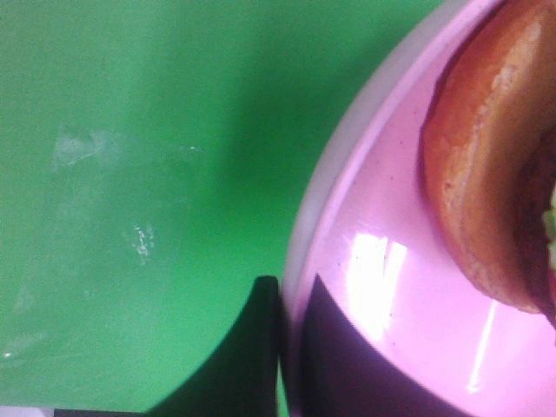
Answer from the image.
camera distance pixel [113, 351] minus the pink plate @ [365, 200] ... 7.3 cm
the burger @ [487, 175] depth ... 11.9 cm
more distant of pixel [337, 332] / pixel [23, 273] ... pixel [23, 273]
